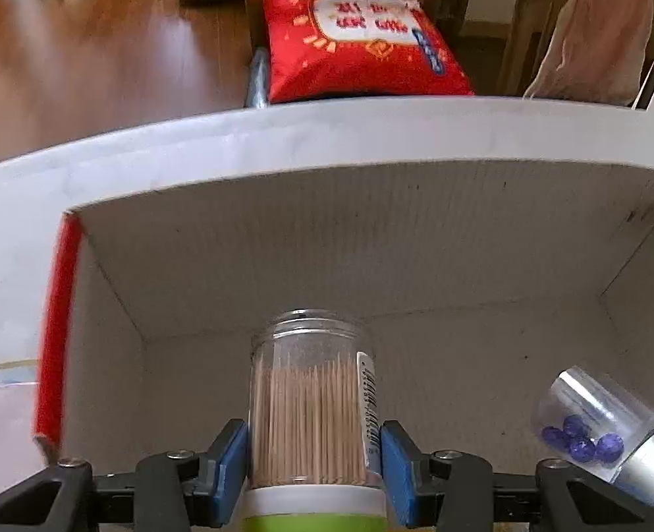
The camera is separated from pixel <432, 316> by 265 mm.
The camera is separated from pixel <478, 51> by 1885 mm.
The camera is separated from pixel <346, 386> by 145 mm.
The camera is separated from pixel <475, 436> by 228 mm.
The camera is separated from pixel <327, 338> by 157 mm.
